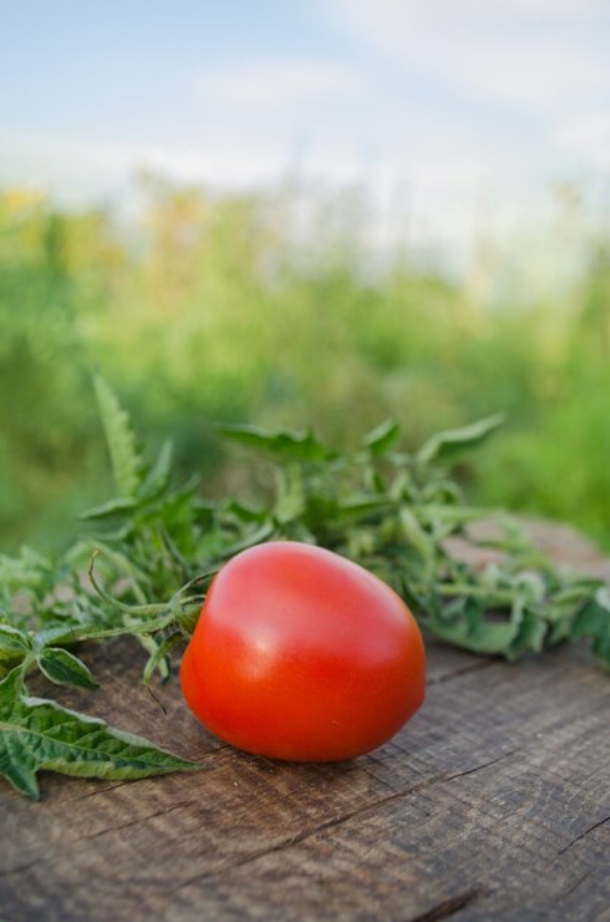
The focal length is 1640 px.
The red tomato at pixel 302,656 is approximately 2.3 in in width.
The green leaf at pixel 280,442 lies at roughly 23.6 in from the camera.
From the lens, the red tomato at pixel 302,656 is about 17.7 in away.
